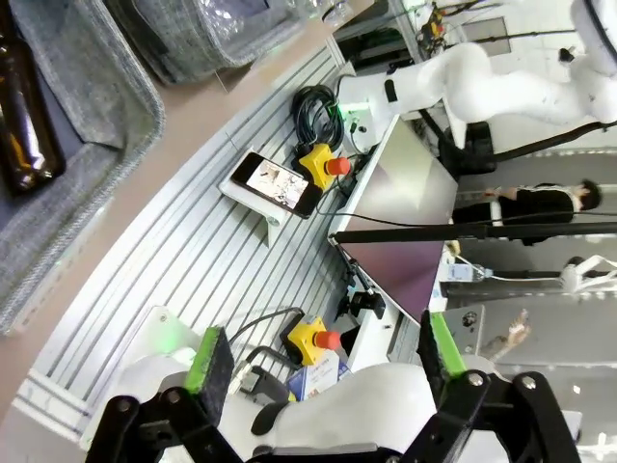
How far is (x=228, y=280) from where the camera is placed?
22.73 inches

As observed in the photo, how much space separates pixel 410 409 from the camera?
0.230m

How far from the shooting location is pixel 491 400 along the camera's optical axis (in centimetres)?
8.8

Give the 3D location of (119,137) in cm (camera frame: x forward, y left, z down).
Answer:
(27.1, 17.0, -8.8)

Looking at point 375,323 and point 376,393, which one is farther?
point 375,323

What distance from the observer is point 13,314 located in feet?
0.501

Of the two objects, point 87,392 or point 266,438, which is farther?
point 87,392

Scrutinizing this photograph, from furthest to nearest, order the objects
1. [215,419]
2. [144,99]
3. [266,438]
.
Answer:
1. [266,438]
2. [144,99]
3. [215,419]

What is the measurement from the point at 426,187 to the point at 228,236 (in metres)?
0.736

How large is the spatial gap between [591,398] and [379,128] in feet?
8.332

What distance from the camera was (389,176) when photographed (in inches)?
37.69

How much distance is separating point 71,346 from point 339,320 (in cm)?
60.5

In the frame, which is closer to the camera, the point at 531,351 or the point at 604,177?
the point at 531,351

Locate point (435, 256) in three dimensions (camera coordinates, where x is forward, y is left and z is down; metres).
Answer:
(0.998, -0.372, 0.058)

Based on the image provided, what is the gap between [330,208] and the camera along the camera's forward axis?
835mm

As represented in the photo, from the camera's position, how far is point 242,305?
60.2 centimetres

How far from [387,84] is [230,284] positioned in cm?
57.8

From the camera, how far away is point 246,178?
574mm

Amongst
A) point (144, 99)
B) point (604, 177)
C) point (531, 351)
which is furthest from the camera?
point (604, 177)

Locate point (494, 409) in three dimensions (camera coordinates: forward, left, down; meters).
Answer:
(0.087, -0.056, 0.053)

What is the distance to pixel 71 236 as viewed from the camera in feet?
0.611

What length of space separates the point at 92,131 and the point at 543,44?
336.9 cm

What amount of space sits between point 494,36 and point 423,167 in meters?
1.836
